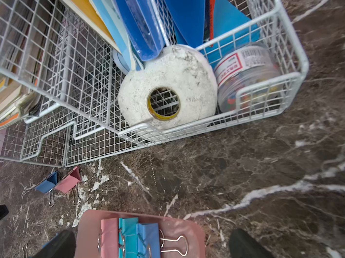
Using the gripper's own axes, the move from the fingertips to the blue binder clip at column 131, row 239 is 2.7 cm left, 11.3 cm down and 8.0 cm forward.
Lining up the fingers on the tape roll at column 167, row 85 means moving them 1.8 cm right and 6.2 cm up.
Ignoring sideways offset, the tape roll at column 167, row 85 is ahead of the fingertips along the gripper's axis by 13.1 cm.
